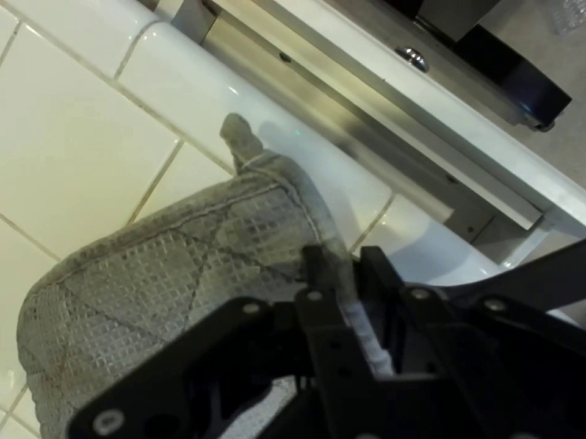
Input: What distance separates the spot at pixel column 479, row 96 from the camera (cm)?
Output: 108.2 cm.
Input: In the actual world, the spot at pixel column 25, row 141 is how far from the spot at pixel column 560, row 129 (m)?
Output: 1.140 m.
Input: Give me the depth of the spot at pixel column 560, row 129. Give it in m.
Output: 1.078 m.
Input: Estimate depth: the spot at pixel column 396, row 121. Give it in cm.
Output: 32.8 cm.
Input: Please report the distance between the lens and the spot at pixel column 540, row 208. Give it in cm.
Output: 31.8 cm.
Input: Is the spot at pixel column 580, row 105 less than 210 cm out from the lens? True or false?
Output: True.
